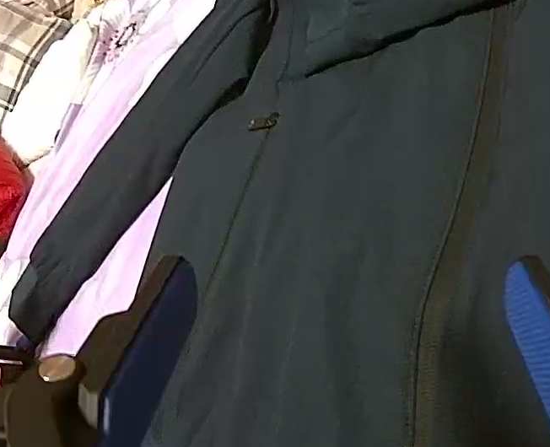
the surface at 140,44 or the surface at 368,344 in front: The surface at 368,344.
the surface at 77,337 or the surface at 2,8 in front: The surface at 77,337.
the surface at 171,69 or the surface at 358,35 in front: The surface at 358,35.
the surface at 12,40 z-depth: 92.8 cm.
